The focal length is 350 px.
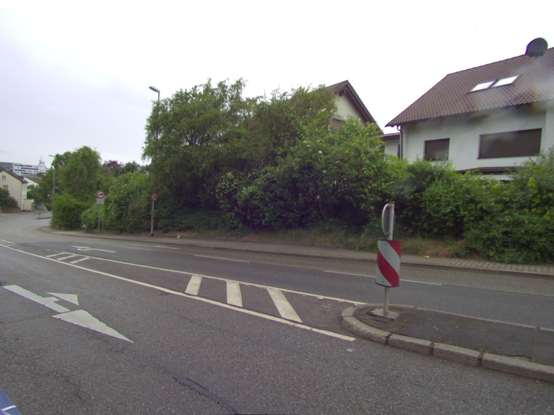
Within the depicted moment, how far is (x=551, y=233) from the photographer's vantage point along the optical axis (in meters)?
10.9

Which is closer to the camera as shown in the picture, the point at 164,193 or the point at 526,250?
the point at 526,250

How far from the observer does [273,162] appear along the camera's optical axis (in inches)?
688

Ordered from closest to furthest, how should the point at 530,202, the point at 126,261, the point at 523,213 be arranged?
the point at 126,261 < the point at 523,213 < the point at 530,202

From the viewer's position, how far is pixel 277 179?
17.2 meters

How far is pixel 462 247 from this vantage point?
485 inches

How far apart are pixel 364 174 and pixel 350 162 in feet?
2.44

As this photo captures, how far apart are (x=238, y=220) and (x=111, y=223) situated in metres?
14.7

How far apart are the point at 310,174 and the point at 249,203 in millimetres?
3754

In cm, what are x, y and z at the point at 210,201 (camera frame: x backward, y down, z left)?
(-2046, -38, 402)

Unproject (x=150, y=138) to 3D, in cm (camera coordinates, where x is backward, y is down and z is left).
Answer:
(-2187, -438, 823)

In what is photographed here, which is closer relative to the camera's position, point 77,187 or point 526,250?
point 526,250

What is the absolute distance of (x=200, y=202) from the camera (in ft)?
78.2

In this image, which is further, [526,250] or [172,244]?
[172,244]

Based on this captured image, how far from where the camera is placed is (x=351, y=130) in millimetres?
17238

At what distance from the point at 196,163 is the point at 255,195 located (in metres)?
4.57

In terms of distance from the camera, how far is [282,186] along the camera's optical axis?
1706 centimetres

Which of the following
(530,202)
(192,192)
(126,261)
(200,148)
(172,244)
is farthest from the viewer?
(192,192)

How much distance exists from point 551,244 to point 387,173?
6.18 metres

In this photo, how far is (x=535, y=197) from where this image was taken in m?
11.7

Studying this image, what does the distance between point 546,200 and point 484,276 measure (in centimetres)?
300

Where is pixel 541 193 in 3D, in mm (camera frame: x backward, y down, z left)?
(-11388, -434, -8256)

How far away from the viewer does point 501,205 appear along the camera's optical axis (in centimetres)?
1234
